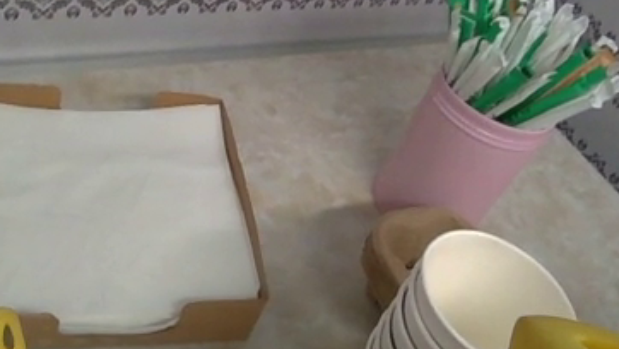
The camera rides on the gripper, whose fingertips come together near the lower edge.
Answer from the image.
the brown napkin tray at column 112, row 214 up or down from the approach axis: down
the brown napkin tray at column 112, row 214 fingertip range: 43.3cm
